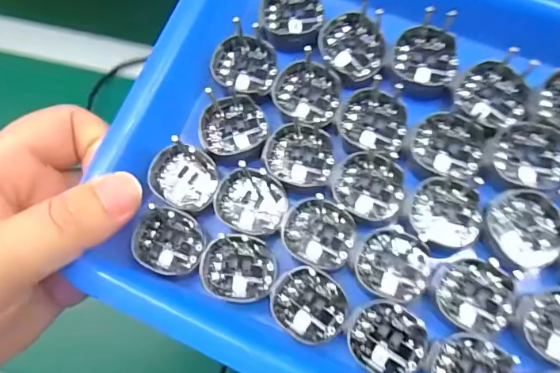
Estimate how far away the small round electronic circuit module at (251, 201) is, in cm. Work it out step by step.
Opposite edges: (213, 202), (288, 202)
Actual size ≈ 3.0 cm
Apparent size = 288 − 213 = 75 px
Focal length ≈ 450 px
Distance from the camera = focal length × actual size / apparent size = 450 × 3.0 / 75 = 18.0 cm
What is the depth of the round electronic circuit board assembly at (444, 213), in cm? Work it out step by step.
Opposite edges: (406, 210), (482, 210)
Actual size ≈ 2.9 cm
Apparent size = 482 − 406 = 76 px
Distance from the camera = focal length × actual size / apparent size = 450 × 2.9 / 76 = 17.2 cm
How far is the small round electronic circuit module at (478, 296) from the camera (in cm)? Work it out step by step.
Opposite edges: (430, 290), (515, 290)
Actual size ≈ 3.0 cm
Apparent size = 515 − 430 = 85 px
Distance from the camera = focal length × actual size / apparent size = 450 × 3.0 / 85 = 15.9 cm
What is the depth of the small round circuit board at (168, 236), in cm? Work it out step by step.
Opposite edges: (133, 230), (202, 254)
Actual size ≈ 2.9 cm
Apparent size = √((202 − 133)² + (254 − 230)²) = 73 px
Distance from the camera = focal length × actual size / apparent size = 450 × 2.9 / 73 = 17.9 cm
